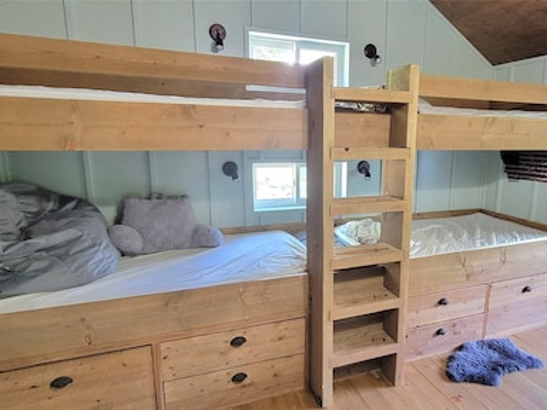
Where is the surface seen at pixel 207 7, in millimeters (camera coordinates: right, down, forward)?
(-409, -1296, 2500)

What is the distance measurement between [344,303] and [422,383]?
28.1 inches

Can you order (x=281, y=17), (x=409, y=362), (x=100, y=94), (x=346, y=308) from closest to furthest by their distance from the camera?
1. (x=100, y=94)
2. (x=346, y=308)
3. (x=409, y=362)
4. (x=281, y=17)

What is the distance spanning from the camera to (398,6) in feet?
9.19

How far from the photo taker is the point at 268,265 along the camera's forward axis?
2.07 metres

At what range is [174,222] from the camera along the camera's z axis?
2.45m

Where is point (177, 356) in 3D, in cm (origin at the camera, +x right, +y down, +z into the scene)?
(-45, 74, 188)

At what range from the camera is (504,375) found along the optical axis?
1993 millimetres

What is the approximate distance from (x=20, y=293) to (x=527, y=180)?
3.45 metres

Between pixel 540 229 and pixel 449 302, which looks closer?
pixel 449 302

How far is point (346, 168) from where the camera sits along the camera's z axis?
2960 mm

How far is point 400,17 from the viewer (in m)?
2.83

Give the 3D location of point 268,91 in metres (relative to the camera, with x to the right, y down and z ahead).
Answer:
(-0.01, -0.77, 2.53)

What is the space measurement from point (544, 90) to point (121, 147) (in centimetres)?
248

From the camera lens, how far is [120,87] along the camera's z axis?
216cm

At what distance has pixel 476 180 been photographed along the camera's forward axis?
3.29 m

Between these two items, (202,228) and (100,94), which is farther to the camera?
(202,228)

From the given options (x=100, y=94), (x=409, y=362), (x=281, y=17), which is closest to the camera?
(x=100, y=94)

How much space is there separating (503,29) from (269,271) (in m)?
2.61

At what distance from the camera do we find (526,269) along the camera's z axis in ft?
7.71

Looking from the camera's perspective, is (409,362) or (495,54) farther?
(495,54)

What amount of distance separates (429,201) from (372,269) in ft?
4.89

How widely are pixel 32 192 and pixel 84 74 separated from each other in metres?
0.72
